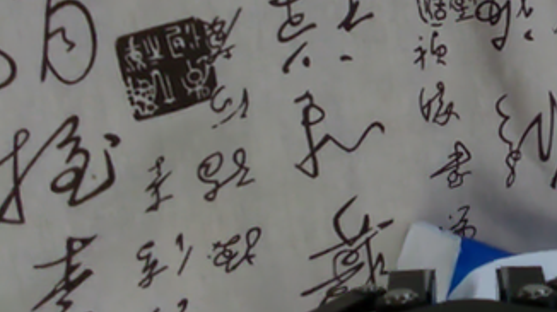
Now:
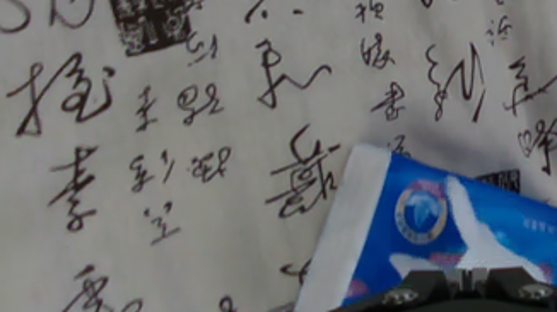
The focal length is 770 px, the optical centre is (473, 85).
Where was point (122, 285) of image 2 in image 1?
out of view
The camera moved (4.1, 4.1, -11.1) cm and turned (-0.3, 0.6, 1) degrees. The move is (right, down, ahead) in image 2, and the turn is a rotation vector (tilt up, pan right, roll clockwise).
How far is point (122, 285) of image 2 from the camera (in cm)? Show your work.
Match in image 1: out of view, so can't triangulate
Depth ≈ 38.7 cm
